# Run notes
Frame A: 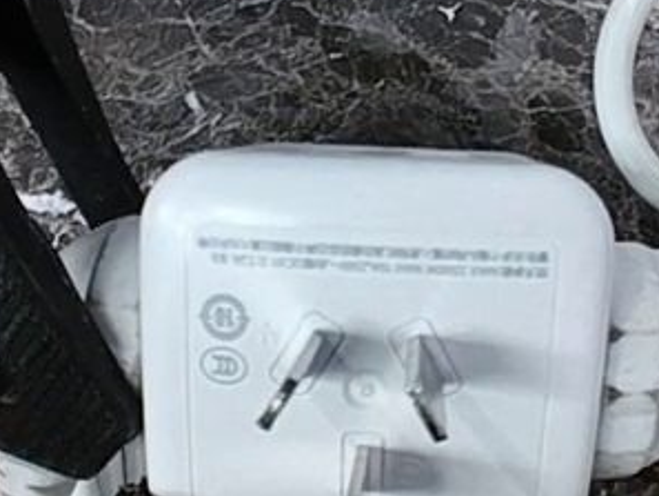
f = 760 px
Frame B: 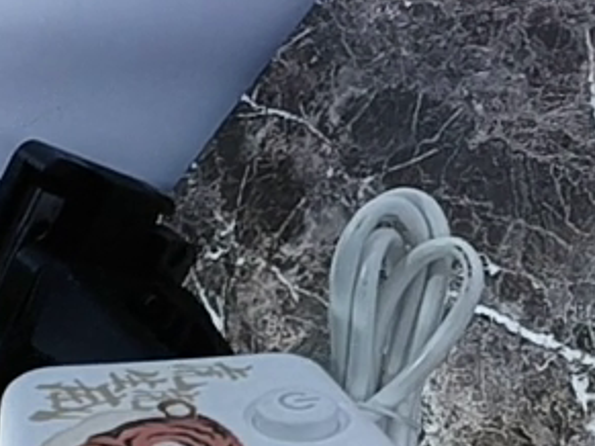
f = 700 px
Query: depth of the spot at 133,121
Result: Approximately 684 millimetres.
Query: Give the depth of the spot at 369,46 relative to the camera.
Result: Approximately 580 millimetres.
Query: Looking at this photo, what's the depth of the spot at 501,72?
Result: Approximately 463 millimetres.
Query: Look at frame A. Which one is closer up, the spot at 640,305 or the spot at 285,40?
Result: The spot at 640,305.
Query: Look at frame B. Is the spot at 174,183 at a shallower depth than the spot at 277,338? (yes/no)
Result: No.
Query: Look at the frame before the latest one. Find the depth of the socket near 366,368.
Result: Approximately 86 millimetres.
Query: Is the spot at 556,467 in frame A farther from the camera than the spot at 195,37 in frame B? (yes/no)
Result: No.
